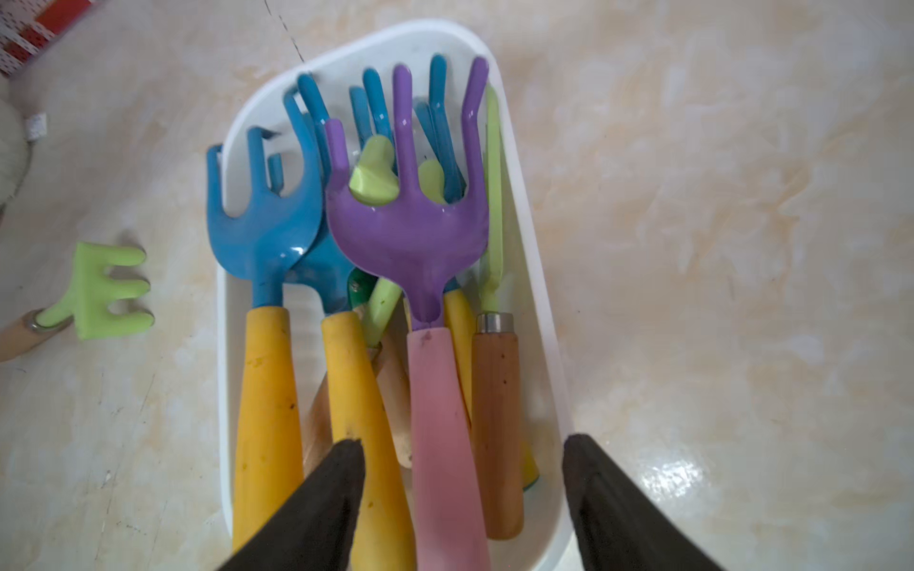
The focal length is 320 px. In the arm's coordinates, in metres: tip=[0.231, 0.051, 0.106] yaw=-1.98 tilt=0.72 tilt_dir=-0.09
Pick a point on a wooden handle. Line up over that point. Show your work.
Wooden handle: pixel (496, 363)
Spot straight below the gripper: (491, 429)
Offset right in the picture: about 0.004 m
Offset up in the picture: about 0.027 m
Picture right, in the arm's axes = (cos(yaw), sin(yaw)) = (cos(-1.98), sin(-1.98)) = (-0.398, -0.917)
Picture up, in the arm's axes = (-sin(yaw), cos(yaw)) = (0.917, -0.398)
Move = offset right * picture right + offset up * picture up = 0.004 * (-0.398, -0.917) + 0.027 * (0.917, -0.398) = (0.023, -0.014) m
New position = tip + move = (0.231, 0.051) + (0.023, -0.014) = (0.254, 0.037) m
Length of the move = sqrt(0.023^2 + (-0.014)^2) = 0.027 m
Lined up already (within 0.02 m)? 0.027 >= 0.02, so no
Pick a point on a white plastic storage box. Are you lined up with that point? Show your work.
White plastic storage box: pixel (407, 44)
Spot straight below the gripper: (491, 429)
Offset right in the picture: about -0.038 m
Offset up in the picture: about 0.182 m
Picture right, in the arm's axes = (cos(yaw), sin(yaw)) = (cos(-1.98), sin(-1.98)) = (-0.398, -0.917)
Picture up, in the arm's axes = (-sin(yaw), cos(yaw)) = (0.917, -0.398)
Move = offset right * picture right + offset up * picture up = -0.038 * (-0.398, -0.917) + 0.182 * (0.917, -0.398) = (0.182, -0.038) m
New position = tip + move = (0.231, 0.051) + (0.182, -0.038) = (0.413, 0.013) m
Length of the move = sqrt(0.182^2 + (-0.038)^2) = 0.186 m
Lined up (within 0.02 m)? 0.186 >= 0.02, so no
